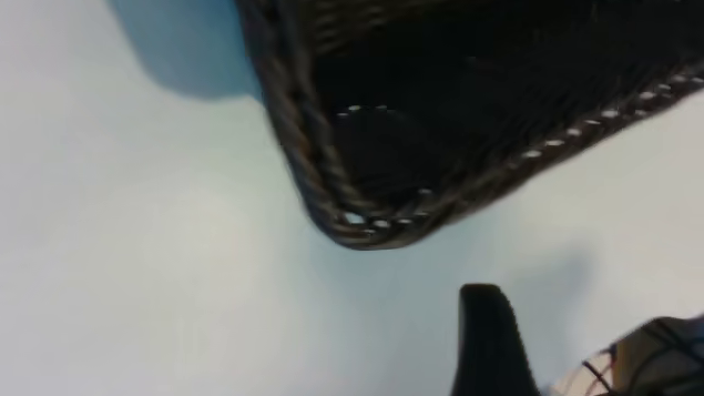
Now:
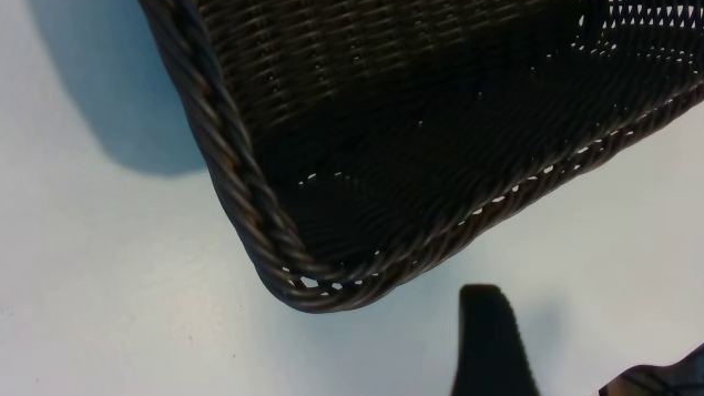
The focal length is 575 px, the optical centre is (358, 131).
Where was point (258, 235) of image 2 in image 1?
[307, 166]
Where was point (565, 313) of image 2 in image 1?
[595, 260]
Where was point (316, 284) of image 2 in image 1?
[361, 220]
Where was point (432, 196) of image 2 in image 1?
[485, 137]
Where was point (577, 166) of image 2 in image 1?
[640, 112]
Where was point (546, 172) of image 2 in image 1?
[608, 116]
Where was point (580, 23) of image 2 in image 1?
out of view
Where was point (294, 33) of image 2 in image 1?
out of view
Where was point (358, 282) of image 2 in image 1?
[405, 220]
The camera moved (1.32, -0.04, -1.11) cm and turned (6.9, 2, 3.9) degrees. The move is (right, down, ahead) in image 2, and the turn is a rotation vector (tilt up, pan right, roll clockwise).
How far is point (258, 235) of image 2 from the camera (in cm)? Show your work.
Same point in image 1: (307, 166)
Lens distortion: small
With the camera's turn undone = (307, 166) rotated by (-6.9, -2, -3.9) degrees = (291, 241)
Shift in x = 291 - 258 = 33 px
Pixels from centre = 291 - 358 = -67 px
Depth = (focal length * move right - pixels from centre * move ahead) / shift = (575 * 1.32 - (-67) * (-1.11)) / 33 = (759 - 74.37) / 33 = 684.63 / 33 = 20.7 cm
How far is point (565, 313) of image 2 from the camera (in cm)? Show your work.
Same point in image 1: (595, 260)
Lens distortion: small
With the camera's turn undone = (595, 260) rotated by (-6.9, -2, -3.9) degrees = (590, 316)
Shift in x = 590 - 565 = 25 px
Pixels from centre = 590 - 358 = 232 px
Depth = (focal length * move right - pixels from centre * move ahead) / shift = (575 * 1.32 - 232 * (-1.11)) / 25 = (759 - (-257.52)) / 25 = 1016.52 / 25 = 40.7 cm
